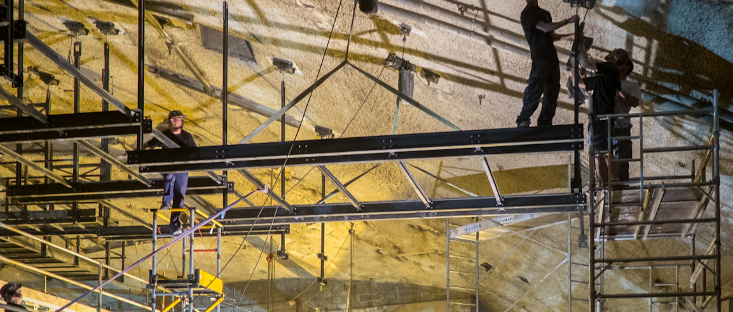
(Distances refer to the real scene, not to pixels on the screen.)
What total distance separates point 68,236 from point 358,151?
11423 mm

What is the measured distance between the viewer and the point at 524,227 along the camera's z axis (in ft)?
44.1

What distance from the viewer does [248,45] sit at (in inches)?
446

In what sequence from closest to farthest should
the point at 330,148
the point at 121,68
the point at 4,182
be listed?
the point at 330,148 < the point at 121,68 < the point at 4,182

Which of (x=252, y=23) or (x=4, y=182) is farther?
(x=4, y=182)

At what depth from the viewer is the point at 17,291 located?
9.28 meters

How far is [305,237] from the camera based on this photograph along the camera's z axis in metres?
18.8

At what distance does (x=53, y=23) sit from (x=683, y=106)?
26.1ft

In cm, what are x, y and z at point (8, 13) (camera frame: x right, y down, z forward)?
(-237, -95, 607)

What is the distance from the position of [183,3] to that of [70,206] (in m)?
7.25

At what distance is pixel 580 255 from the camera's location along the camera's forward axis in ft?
46.4

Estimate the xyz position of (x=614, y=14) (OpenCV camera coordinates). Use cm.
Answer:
(206, -117, 743)

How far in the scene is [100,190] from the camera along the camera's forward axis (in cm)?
1037

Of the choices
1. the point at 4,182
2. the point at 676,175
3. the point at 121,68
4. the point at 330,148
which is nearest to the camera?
the point at 330,148

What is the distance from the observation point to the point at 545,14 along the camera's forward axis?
23.7 feet

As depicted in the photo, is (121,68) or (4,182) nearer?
(121,68)

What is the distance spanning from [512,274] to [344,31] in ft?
26.7

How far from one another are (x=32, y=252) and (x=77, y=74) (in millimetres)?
8543

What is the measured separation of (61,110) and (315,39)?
6.91m

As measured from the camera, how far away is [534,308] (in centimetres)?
1764

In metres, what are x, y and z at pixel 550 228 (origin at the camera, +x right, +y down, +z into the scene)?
(2.82, 1.11, 13.91)

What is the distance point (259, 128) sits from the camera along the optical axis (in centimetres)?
808
